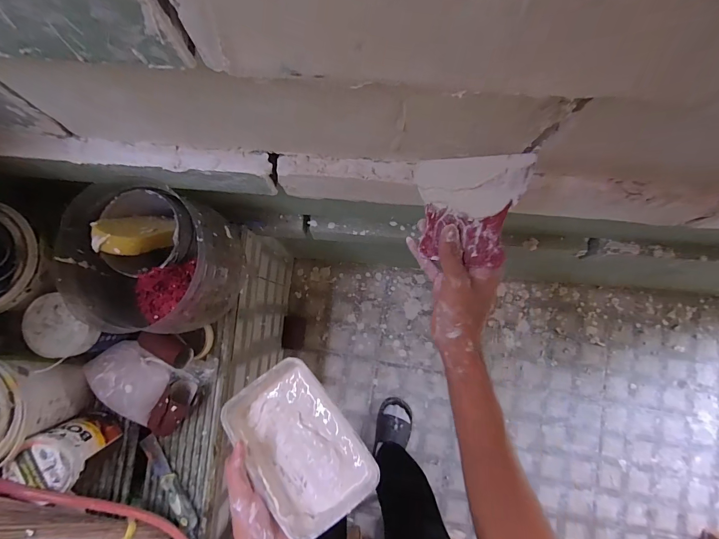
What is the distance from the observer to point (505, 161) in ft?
1.065

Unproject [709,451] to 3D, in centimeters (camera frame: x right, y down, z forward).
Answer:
(113.9, 59.4, 114.5)

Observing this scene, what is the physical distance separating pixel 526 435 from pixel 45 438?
1270mm

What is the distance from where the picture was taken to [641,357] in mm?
1195

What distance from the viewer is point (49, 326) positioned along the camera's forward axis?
55.1 centimetres

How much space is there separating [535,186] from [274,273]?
0.722 m

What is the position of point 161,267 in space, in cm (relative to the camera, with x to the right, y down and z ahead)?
(-31.1, -0.2, 53.8)

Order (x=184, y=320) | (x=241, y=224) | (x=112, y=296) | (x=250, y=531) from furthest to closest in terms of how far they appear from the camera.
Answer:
1. (x=241, y=224)
2. (x=112, y=296)
3. (x=184, y=320)
4. (x=250, y=531)

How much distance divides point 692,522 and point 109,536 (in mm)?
1649

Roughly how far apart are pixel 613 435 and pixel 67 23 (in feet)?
5.180

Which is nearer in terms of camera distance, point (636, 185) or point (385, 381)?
point (636, 185)

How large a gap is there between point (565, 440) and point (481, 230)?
46.78 inches

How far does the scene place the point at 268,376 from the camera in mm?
401

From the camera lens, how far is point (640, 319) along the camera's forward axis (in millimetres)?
1197

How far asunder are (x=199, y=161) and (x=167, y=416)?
0.469 metres

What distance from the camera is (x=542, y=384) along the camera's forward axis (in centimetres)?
119.8

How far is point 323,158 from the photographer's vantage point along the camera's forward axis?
0.485 m

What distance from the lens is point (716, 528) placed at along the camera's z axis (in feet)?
3.679

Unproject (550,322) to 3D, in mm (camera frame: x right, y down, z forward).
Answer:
(660, 185, 1220)

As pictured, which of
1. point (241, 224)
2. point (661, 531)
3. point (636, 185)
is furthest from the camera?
point (661, 531)

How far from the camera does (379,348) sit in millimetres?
1219

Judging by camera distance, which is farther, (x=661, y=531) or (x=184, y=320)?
(x=661, y=531)

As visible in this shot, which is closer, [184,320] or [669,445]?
[184,320]
